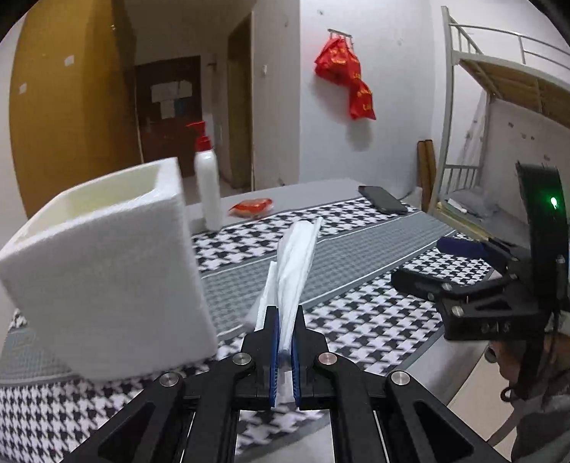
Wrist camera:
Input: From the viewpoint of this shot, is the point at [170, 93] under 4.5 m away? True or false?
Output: true
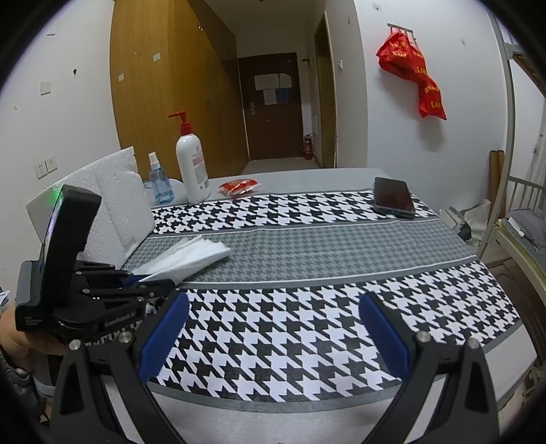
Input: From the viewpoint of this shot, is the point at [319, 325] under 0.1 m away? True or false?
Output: false
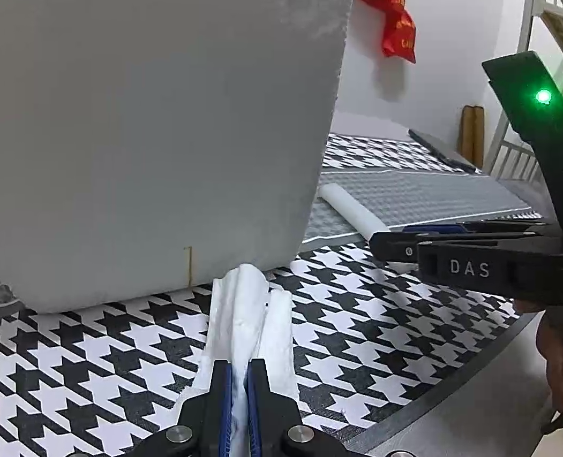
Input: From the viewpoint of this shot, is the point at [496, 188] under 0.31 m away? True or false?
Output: false
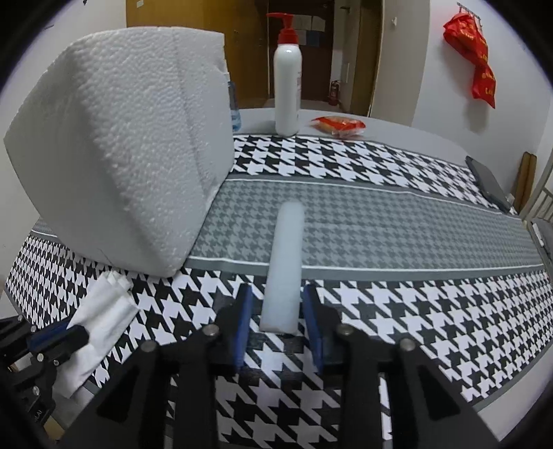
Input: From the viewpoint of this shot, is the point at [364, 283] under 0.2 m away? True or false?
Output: true
